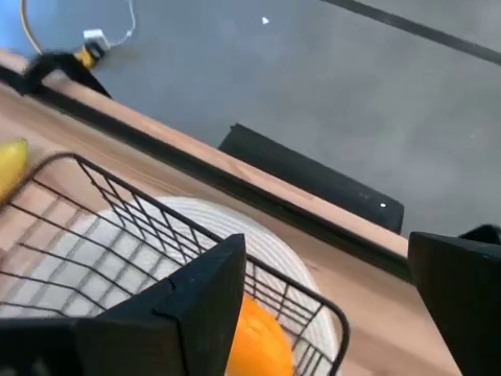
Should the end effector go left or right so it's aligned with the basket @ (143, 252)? For the basket @ (143, 252), it's left.
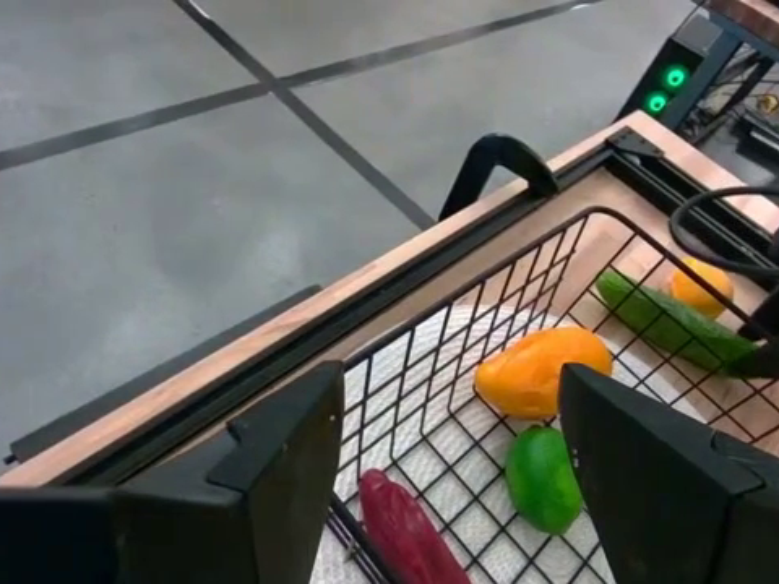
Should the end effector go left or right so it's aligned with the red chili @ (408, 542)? For the red chili @ (408, 542), it's left.
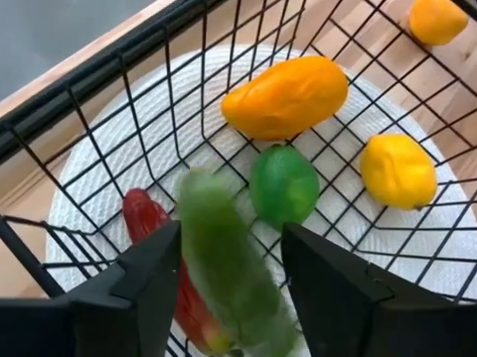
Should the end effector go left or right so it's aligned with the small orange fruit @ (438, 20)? For the small orange fruit @ (438, 20), it's right.
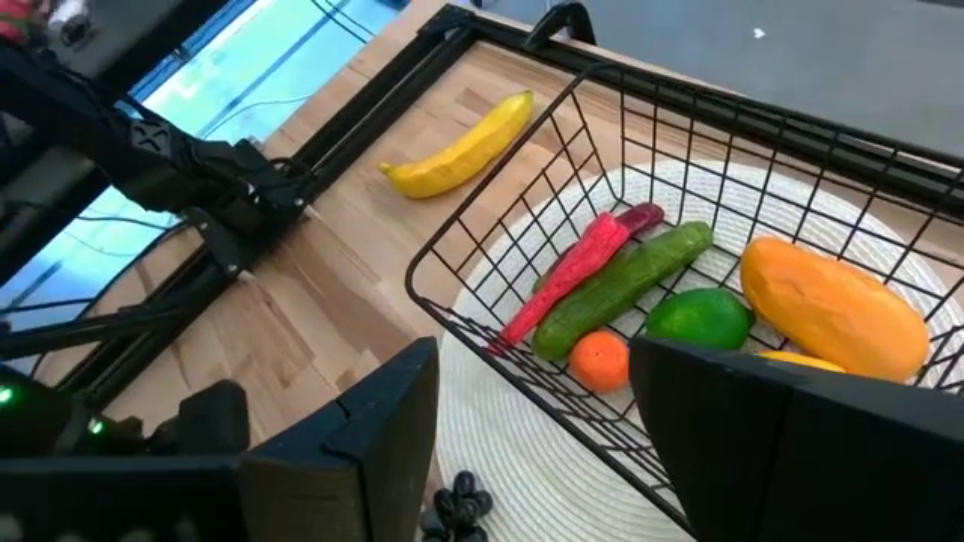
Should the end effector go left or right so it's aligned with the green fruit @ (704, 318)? For the green fruit @ (704, 318), it's right.
